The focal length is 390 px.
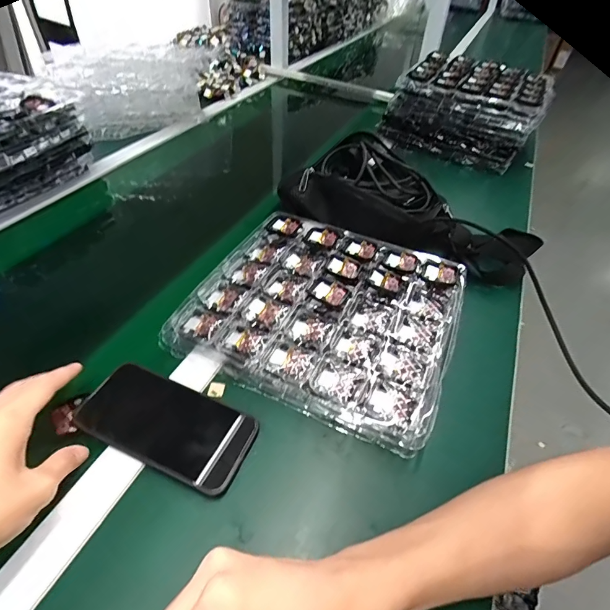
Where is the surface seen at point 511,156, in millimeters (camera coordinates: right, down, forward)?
(400, -287, 743)

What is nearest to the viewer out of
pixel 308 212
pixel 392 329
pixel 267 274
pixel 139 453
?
pixel 139 453

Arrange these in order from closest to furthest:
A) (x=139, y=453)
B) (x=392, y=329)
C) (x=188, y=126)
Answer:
(x=139, y=453) < (x=392, y=329) < (x=188, y=126)

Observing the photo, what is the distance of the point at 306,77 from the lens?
1166 millimetres

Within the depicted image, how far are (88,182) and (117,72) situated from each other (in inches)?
10.18

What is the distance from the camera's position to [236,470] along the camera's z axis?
13.61 inches

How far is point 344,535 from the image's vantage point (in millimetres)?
316

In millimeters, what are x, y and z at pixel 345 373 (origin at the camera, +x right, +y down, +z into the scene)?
(41, 68, 383)

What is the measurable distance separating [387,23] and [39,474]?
2.590 metres

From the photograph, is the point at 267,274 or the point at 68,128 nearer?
the point at 267,274

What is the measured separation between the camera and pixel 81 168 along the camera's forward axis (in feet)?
2.362

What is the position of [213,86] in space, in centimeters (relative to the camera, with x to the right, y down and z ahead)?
(-24.4, -58.7, 103.3)

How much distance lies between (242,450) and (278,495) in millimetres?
51

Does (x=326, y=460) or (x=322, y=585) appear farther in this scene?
(x=326, y=460)

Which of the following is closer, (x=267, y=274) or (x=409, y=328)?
(x=409, y=328)

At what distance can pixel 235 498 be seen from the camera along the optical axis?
330mm

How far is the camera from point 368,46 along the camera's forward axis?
2069mm

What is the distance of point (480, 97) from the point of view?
2.434 feet

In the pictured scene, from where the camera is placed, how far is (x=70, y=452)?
0.331 meters

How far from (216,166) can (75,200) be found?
447 mm

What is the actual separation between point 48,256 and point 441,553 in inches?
30.63

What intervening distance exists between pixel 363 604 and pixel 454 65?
1.063 metres

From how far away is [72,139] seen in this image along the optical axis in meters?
0.679
